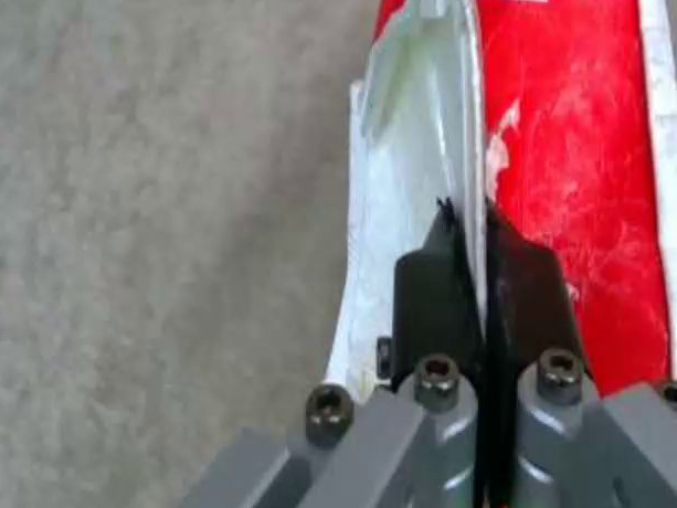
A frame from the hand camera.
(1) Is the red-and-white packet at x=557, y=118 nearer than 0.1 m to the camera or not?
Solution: no
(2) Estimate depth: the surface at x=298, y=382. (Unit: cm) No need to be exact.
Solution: 20 cm.
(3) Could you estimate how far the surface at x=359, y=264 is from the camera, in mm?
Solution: I'd estimate 177 mm.
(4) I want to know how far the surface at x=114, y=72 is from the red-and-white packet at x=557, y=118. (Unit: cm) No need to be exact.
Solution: Best guess: 17 cm.
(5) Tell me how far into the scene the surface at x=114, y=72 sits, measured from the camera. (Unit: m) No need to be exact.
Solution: Roughly 0.23 m.
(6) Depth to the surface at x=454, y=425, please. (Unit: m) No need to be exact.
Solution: 0.09 m, roughly.
